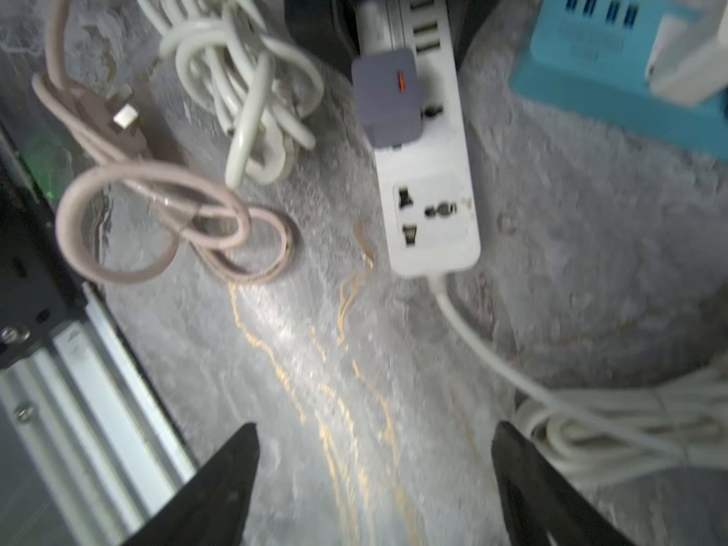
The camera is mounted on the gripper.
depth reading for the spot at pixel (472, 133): 0.194 meters
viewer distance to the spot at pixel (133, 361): 0.215 meters
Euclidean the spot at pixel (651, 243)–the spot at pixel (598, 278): 0.039 meters
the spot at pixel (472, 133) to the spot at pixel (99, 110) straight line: 0.223 meters
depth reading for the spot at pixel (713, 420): 0.159 meters
